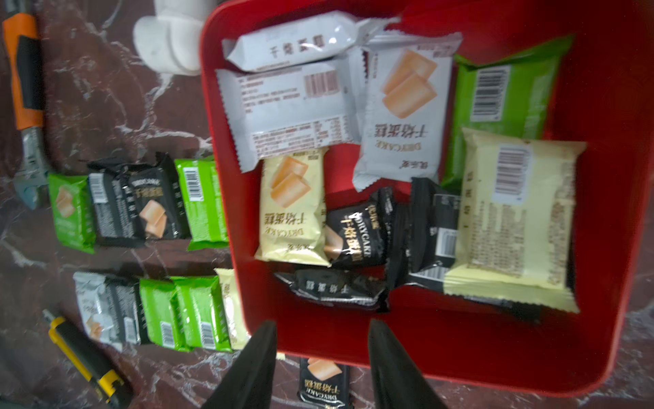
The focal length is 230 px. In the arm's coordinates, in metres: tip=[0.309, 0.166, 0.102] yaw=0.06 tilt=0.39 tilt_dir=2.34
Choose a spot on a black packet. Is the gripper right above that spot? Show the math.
Black packet: at (325, 392)
Going straight down, the gripper lands at: (349, 260)
Offset right in the image ≈ -0.019 m
Offset up in the image ≈ -0.125 m
Image right, in the arm's axes = (cos(yaw), sin(yaw)) = (cos(0.06), sin(0.06)) = (0.998, 0.060)
Image up, in the arm's axes = (-sin(yaw), cos(yaw)) = (-0.060, 0.998)
Move = offset right × image right + offset up × image up = -0.019 × (0.998, 0.060) + (-0.125) × (-0.060, 0.998) = (-0.011, -0.126) m
Goal = tip + move = (0.309, 0.166) + (-0.011, -0.126) = (0.298, 0.040) m
Length of the move = √((-0.011)² + (-0.126)²) = 0.126 m
Lined up (within 0.02 m)? 0.126 ≥ 0.02, so no
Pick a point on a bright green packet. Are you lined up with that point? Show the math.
Bright green packet: at (69, 188)
Going straight down, the gripper lands at: (349, 260)
Offset right in the image ≈ -0.289 m
Offset up in the image ≈ 0.035 m
Image right, in the arm's axes = (cos(yaw), sin(yaw)) = (cos(0.06), sin(0.06)) = (0.998, 0.060)
Image up, in the arm's axes = (-sin(yaw), cos(yaw)) = (-0.060, 0.998)
Move = offset right × image right + offset up × image up = -0.289 × (0.998, 0.060) + 0.035 × (-0.060, 0.998) = (-0.291, 0.018) m
Goal = tip + move = (0.309, 0.166) + (-0.291, 0.018) = (0.018, 0.184) m
Length of the move = √((-0.291)² + 0.018²) = 0.292 m
Lined up (within 0.02 m)? 0.292 ≥ 0.02, so no
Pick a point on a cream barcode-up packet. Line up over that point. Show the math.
Cream barcode-up packet: at (518, 181)
Going straight down, the gripper lands at: (349, 260)
Offset right in the image ≈ 0.084 m
Offset up in the image ≈ 0.057 m
Image right, in the arm's axes = (cos(yaw), sin(yaw)) = (cos(0.06), sin(0.06)) = (0.998, 0.060)
Image up, in the arm's axes = (-sin(yaw), cos(yaw)) = (-0.060, 0.998)
Move = offset right × image right + offset up × image up = 0.084 × (0.998, 0.060) + 0.057 × (-0.060, 0.998) = (0.080, 0.062) m
Goal = tip + move = (0.309, 0.166) + (0.080, 0.062) = (0.389, 0.228) m
Length of the move = √(0.080² + 0.062²) = 0.101 m
Lined up to begin with (within 0.02 m)? 0.101 ≥ 0.02, so no
